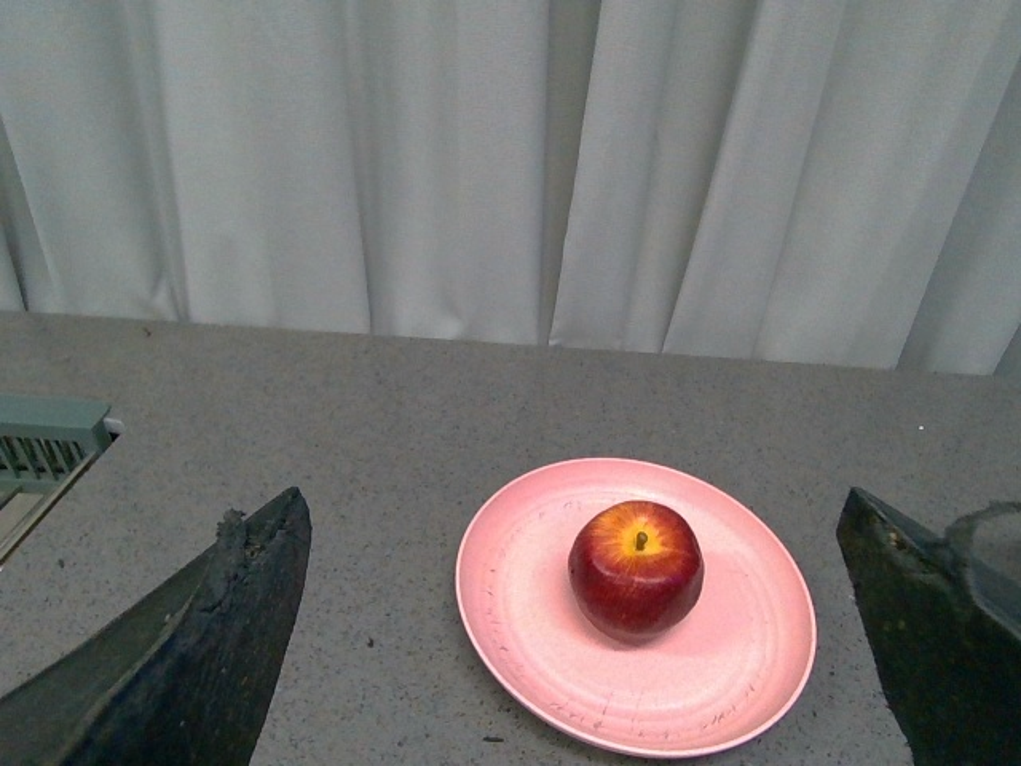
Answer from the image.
If a claw at its widest opening fit the plate @ x=718, y=679 with no room to spare, could it pick up the apple?
Answer: yes
Which would be less likely to stick out past the edges of a small coaster if placed on it, the apple or the plate @ x=718, y=679?
Answer: the apple
Scanning the photo from its right edge to its left, does the centre come after or before the plate @ x=718, y=679?
Answer: after
